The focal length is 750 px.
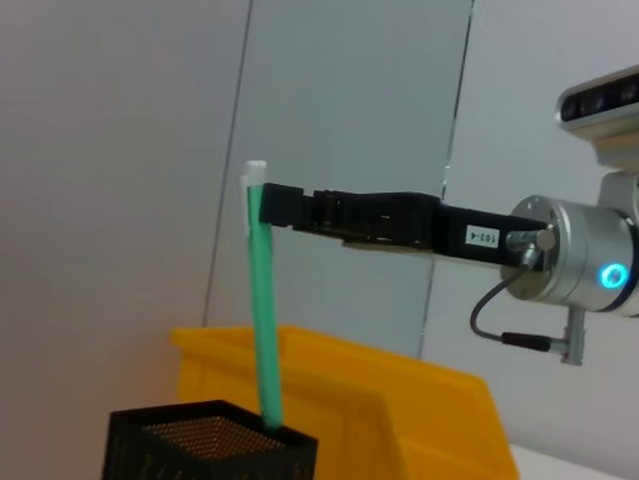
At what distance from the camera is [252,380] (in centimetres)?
50.3

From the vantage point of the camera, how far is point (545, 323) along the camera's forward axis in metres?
0.886

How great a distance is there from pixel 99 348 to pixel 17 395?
66mm

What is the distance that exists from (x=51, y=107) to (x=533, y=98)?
23.87 inches

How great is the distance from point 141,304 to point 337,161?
27.2 cm

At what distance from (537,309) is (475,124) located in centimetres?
23.8

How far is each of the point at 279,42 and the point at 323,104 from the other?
8.7 cm

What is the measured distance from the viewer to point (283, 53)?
66.0cm

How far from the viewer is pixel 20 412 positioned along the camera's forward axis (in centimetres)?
49.6

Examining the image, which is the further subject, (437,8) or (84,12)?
(437,8)

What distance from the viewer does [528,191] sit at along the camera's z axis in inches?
35.49

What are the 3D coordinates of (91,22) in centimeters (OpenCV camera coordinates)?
(-15.1, -14.5, 49.6)

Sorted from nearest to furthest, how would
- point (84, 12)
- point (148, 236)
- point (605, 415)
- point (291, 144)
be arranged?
point (84, 12)
point (148, 236)
point (291, 144)
point (605, 415)

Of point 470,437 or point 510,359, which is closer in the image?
point 470,437

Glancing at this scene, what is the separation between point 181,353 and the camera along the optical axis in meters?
0.542

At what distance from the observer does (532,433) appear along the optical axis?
88.8 centimetres

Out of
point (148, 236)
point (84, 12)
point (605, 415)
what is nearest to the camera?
point (84, 12)

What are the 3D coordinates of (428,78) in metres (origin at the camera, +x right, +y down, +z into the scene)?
(0.128, -0.190, 0.882)

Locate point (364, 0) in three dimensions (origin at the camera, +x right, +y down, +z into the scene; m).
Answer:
(0.045, -0.240, 0.752)

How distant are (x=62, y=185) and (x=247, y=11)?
0.733ft

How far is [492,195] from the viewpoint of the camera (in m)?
0.923

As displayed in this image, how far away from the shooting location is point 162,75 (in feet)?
1.810

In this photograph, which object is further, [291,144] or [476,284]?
[476,284]
